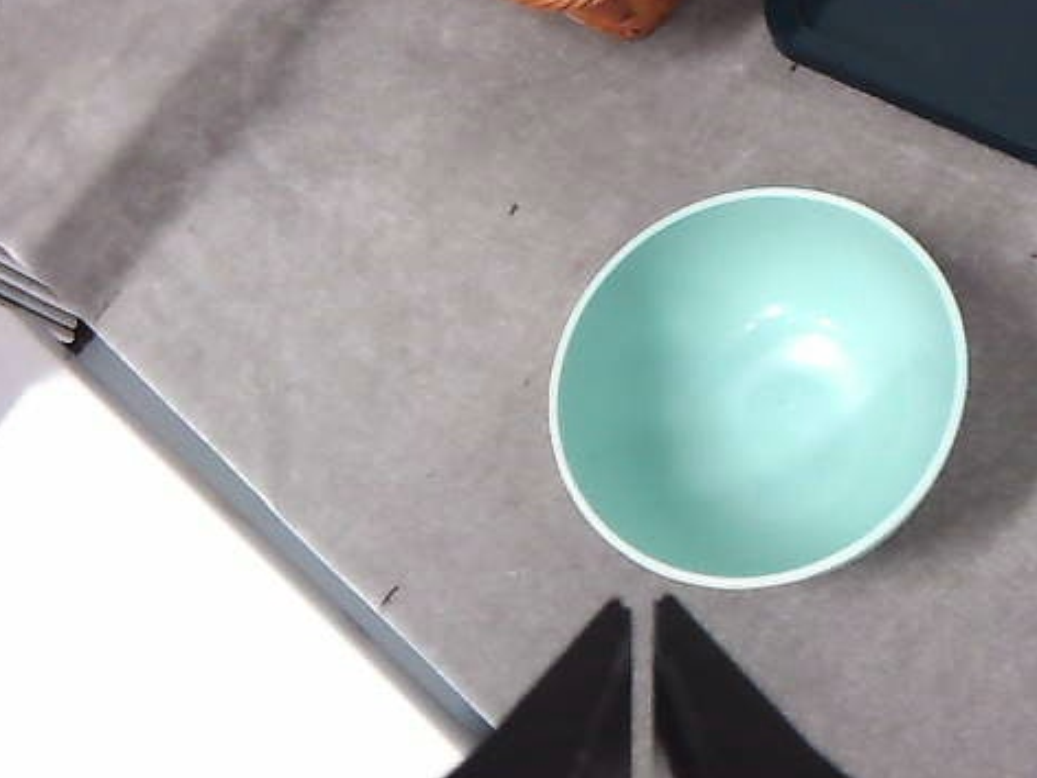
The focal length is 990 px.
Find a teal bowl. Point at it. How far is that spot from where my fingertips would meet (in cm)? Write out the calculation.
Where the fingertips would meet: pixel (644, 630), depth ≈ 12.3 cm
Teal bowl: pixel (759, 385), depth ≈ 33.3 cm
Ahead = object depth - fingertip depth = 33.3 - 12.3 = 21.0 cm
Right of the fingertips ≈ 4.0 cm
Down from the fingertips ≈ -3.2 cm
Straight-line distance = √(ahead² + right² + down²) = √(21.0² + 4.0² + (-3.2)²) = 21.6 cm
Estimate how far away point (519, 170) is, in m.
0.405
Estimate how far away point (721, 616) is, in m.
0.316
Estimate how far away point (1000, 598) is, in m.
0.287
